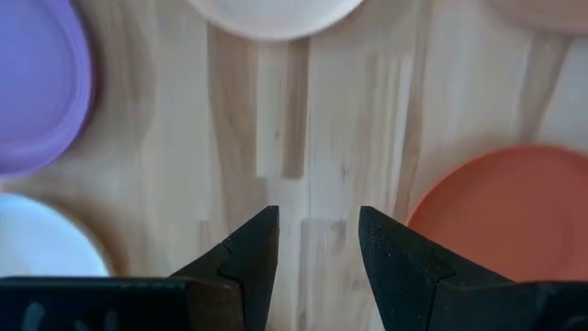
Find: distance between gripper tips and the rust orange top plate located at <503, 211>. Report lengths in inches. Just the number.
9.4
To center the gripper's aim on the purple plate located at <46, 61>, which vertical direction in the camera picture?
up
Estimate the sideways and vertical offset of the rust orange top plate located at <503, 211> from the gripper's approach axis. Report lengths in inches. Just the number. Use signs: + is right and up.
[7.0, -2.9]
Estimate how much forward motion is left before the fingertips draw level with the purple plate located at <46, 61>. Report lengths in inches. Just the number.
7.0
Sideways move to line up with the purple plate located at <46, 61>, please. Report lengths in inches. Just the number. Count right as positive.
-9.1
